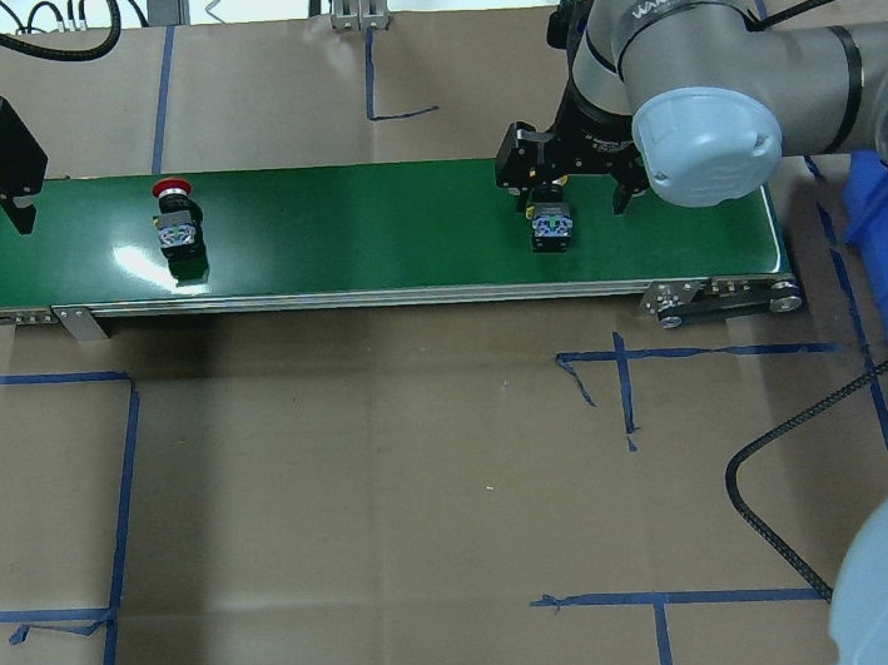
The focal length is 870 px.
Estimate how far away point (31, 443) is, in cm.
87.1
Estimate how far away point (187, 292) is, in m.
0.855
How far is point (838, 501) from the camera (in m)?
0.804
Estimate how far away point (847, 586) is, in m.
0.272
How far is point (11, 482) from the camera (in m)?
0.857
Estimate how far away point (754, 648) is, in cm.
75.3
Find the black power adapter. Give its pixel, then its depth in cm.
(168, 3), 120.9 cm
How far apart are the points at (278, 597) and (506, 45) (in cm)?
69.6
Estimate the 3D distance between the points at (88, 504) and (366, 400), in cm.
28.7
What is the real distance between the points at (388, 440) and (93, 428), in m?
0.295
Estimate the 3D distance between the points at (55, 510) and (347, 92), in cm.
57.6
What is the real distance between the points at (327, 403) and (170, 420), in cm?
15.7
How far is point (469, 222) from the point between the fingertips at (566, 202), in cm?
9.9
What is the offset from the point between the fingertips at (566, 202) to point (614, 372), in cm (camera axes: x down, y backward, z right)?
15.9, -4.6, 5.8
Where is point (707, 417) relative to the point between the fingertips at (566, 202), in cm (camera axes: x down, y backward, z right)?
20.3, -2.1, 14.0
